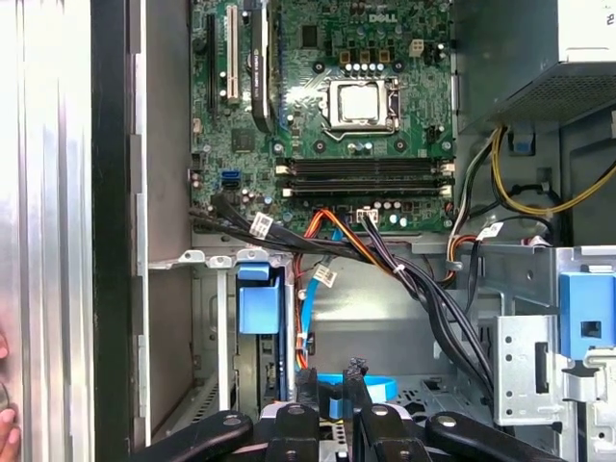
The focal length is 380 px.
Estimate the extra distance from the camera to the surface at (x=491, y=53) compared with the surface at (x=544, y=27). roughly 68mm
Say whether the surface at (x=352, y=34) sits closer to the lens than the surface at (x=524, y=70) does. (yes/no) no
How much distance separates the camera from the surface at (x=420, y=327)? roughly 373mm
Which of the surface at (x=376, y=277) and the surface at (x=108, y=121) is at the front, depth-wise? the surface at (x=108, y=121)
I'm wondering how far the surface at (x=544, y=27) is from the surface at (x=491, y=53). roughly 71mm
